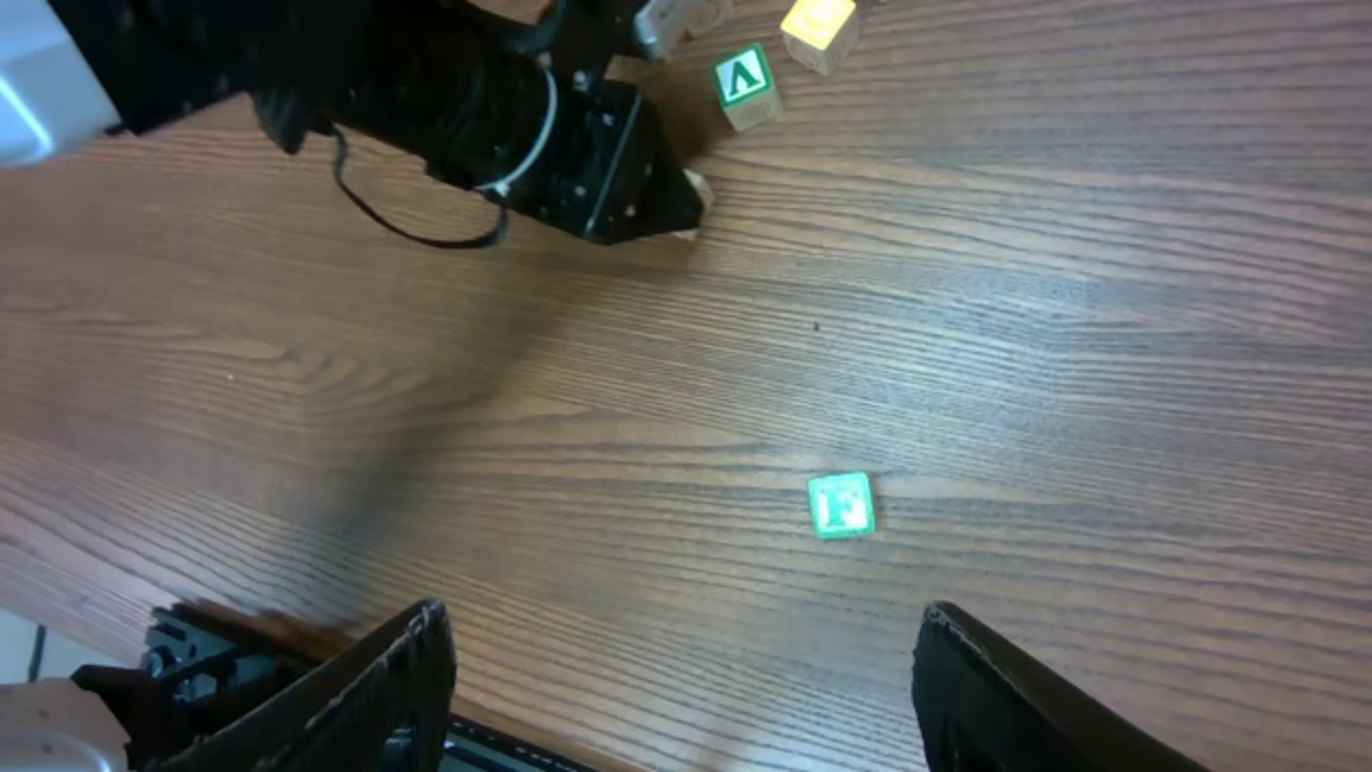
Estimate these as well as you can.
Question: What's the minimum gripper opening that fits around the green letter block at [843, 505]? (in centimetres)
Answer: approximately 3.1 centimetres

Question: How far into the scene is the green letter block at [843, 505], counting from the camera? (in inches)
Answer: approximately 13.4 inches

